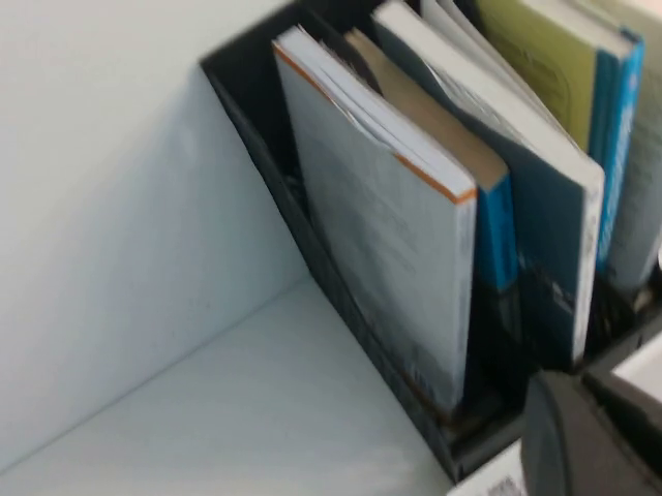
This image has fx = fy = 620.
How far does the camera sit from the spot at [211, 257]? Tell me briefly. Estimated at 572 mm.
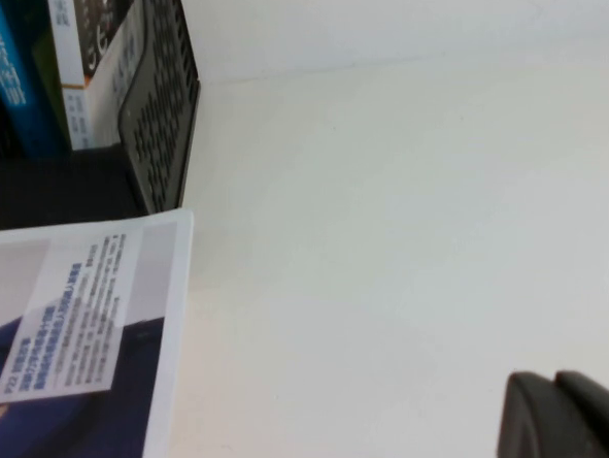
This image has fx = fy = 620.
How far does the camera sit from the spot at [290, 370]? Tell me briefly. Estimated at 322 mm.
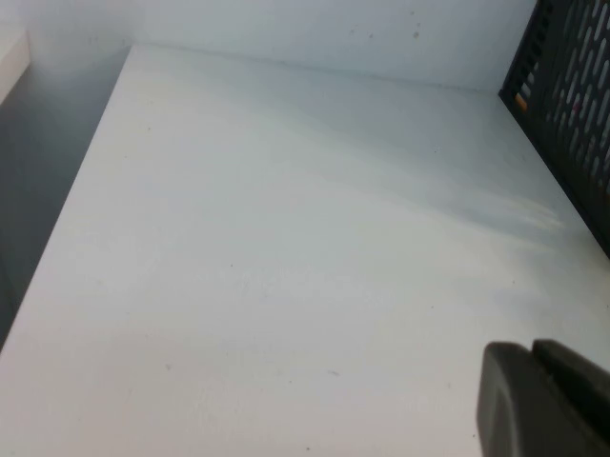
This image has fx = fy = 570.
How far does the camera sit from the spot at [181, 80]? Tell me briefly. Estimated at 505 mm.
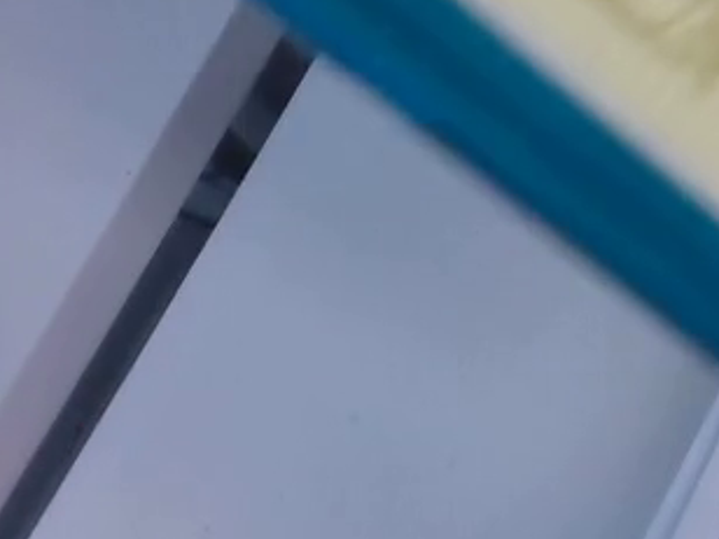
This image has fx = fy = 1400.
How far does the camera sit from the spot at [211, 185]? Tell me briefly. Estimated at 799 mm.
